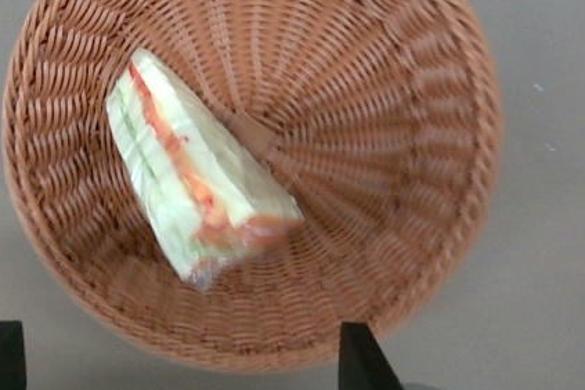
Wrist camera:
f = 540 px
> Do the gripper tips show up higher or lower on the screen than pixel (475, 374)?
higher
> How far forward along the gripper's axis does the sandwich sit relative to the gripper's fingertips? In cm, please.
11.0 centimetres
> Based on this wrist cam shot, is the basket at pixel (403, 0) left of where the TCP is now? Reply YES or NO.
NO
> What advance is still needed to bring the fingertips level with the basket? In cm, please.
16.9 centimetres
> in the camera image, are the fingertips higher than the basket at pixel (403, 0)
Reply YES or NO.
NO
